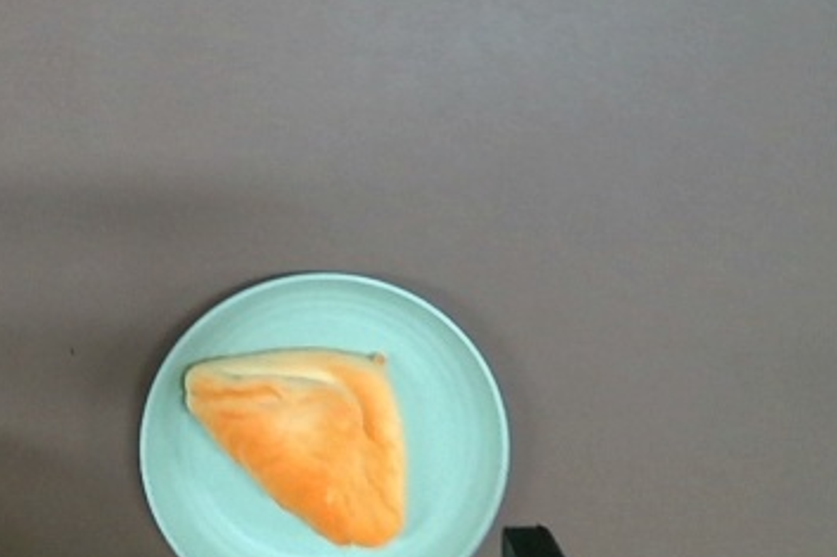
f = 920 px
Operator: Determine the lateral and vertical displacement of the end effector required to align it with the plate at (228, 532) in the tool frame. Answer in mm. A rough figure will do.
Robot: The in-plane displacement from the gripper axis to the plate at (228, 532) amounts to 33 millimeters to the left and 174 millimeters down.
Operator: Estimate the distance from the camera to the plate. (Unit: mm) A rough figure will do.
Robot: The distance between the lens and the plate is 522 millimeters.
